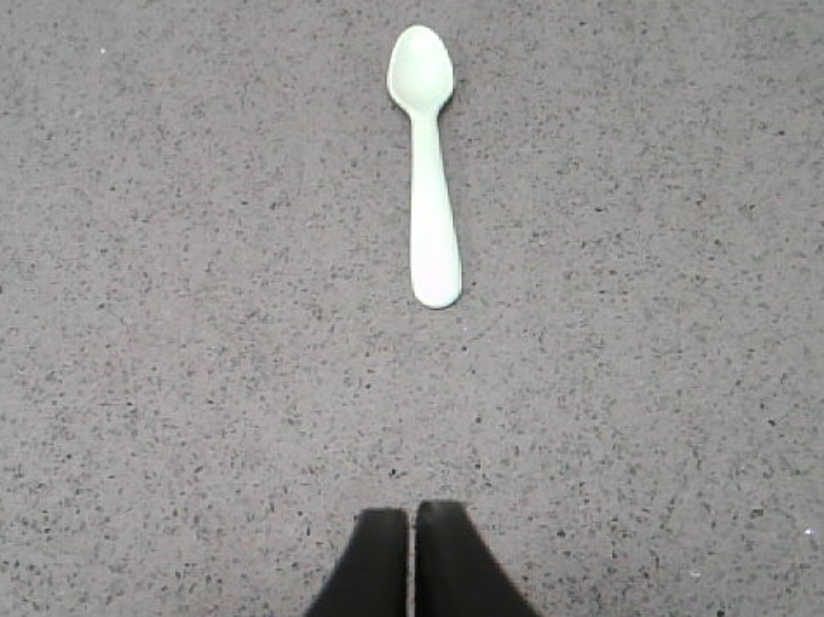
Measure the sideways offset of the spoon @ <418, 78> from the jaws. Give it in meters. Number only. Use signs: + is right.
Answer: 0.012
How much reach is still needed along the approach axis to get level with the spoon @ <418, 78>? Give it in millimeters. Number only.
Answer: 341
